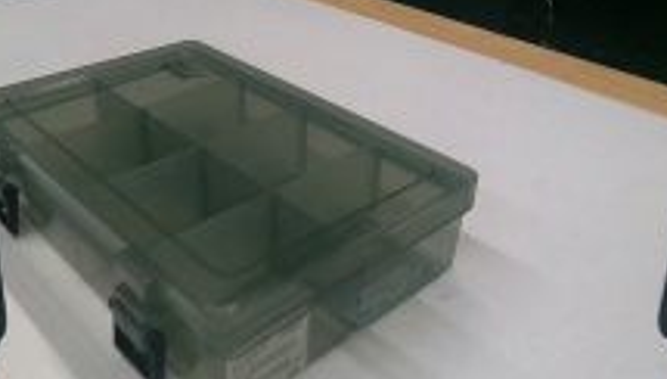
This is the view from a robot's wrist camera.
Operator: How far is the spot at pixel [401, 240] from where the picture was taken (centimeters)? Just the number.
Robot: 24.9
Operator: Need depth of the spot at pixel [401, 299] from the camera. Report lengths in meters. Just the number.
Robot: 0.276
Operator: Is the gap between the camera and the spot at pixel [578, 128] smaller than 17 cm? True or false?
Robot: false
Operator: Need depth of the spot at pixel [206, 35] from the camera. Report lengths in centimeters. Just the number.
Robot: 51.7
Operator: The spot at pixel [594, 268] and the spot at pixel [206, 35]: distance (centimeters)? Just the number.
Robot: 33.7
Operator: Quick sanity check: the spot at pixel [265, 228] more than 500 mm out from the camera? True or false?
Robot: false
